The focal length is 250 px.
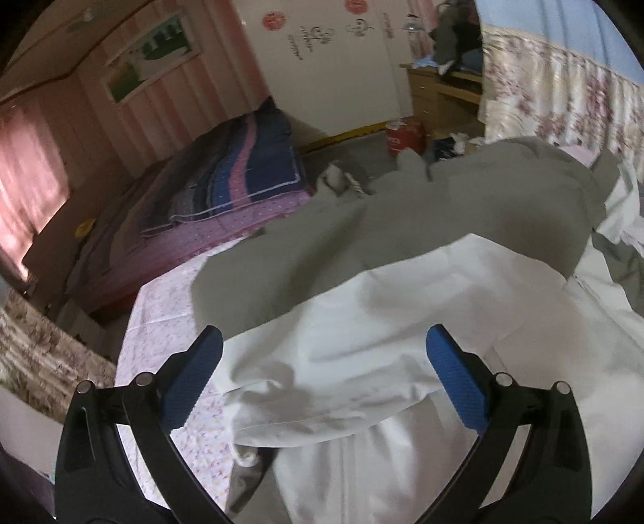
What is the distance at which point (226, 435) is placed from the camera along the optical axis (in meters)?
0.176

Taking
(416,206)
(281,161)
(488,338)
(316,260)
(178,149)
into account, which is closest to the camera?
(488,338)

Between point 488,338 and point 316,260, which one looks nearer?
point 488,338

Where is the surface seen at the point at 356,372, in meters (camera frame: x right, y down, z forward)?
(0.023, 0.080, 0.162)

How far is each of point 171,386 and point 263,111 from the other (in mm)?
2649

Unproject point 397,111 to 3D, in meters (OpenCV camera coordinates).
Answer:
(0.767, -1.518, 2.152)

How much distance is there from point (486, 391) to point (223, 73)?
311.0 centimetres

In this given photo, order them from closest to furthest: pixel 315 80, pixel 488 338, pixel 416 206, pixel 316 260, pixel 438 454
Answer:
1. pixel 438 454
2. pixel 488 338
3. pixel 316 260
4. pixel 416 206
5. pixel 315 80

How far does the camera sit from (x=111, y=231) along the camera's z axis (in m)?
1.334

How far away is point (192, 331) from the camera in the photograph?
272mm

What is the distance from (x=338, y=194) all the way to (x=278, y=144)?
112.6 cm

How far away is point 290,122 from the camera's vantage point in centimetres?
211.9

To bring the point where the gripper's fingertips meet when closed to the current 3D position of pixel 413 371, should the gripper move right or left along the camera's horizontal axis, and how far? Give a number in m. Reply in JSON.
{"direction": "right", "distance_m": 0.064}

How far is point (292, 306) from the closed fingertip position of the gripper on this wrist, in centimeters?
6.8

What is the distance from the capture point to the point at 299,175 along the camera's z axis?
1.037 meters

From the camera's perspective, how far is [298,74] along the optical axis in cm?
179.7

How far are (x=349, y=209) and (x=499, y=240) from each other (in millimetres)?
161

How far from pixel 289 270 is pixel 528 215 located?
252 mm

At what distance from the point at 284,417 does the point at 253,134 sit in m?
1.778

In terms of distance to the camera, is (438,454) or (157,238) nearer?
(438,454)

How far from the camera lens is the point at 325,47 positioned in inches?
64.28

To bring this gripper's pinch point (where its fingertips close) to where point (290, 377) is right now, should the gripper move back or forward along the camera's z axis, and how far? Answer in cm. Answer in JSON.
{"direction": "forward", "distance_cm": 3.6}

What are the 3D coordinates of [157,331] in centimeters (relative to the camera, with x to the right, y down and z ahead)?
(-23.9, 10.4, 29.1)

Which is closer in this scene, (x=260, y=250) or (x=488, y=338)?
(x=488, y=338)

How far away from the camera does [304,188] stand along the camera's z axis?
1068 millimetres

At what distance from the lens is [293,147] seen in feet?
3.956

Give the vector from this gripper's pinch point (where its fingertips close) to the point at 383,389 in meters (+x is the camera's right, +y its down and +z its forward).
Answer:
(0.042, 0.056, 0.021)
